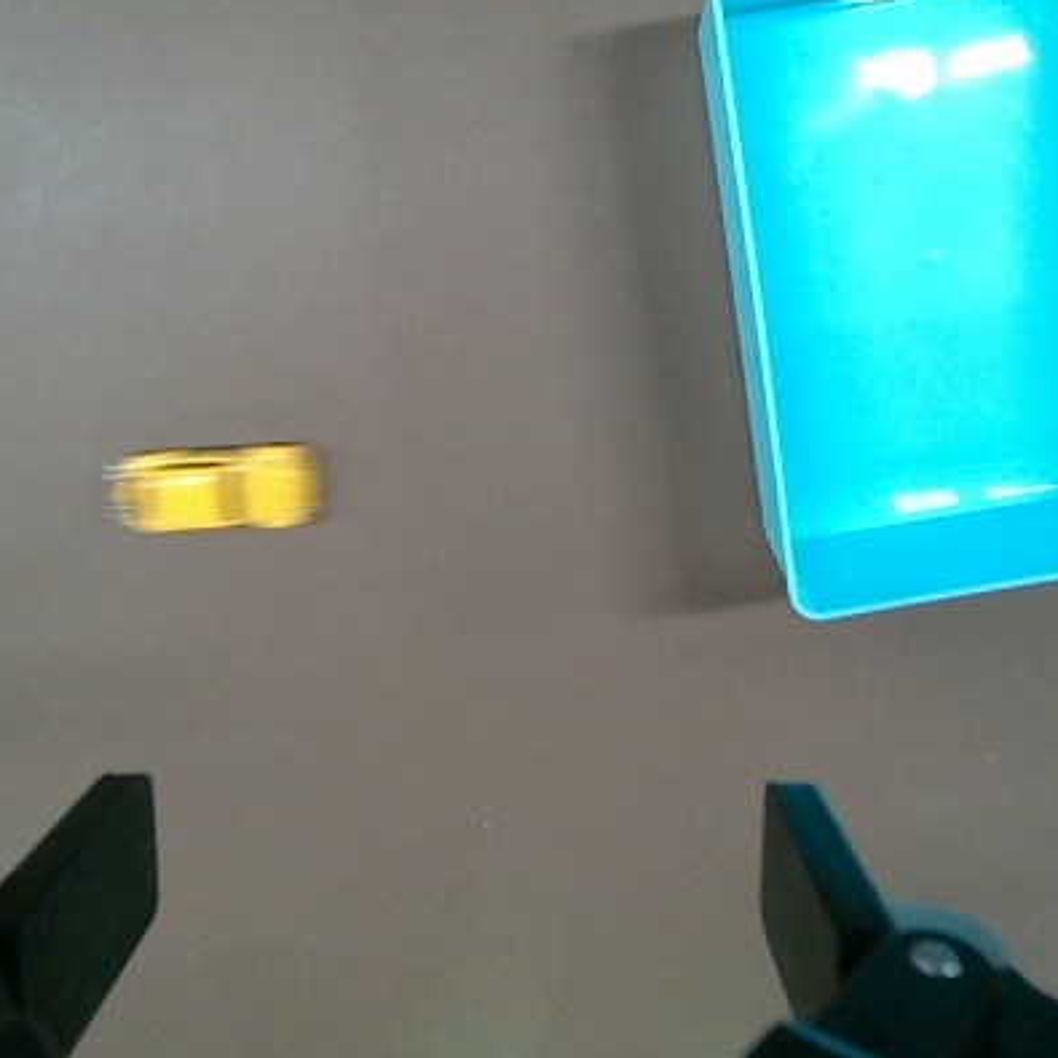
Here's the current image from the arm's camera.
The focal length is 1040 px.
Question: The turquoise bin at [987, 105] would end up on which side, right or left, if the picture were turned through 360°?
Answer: Right

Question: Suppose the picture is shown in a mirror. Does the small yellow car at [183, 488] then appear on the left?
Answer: No

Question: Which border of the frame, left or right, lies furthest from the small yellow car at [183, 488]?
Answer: Right

